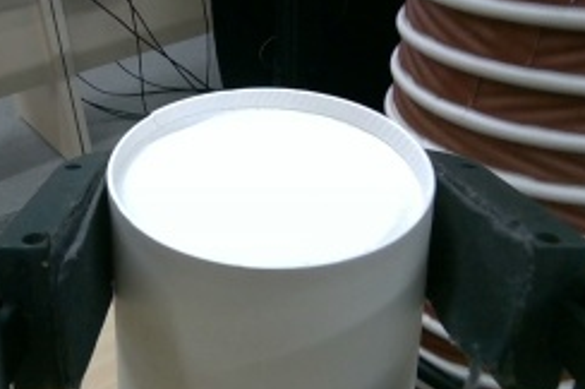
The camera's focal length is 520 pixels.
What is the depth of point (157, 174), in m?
0.093
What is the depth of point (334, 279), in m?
0.073
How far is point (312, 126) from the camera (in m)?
0.109
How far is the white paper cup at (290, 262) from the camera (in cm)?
8.4
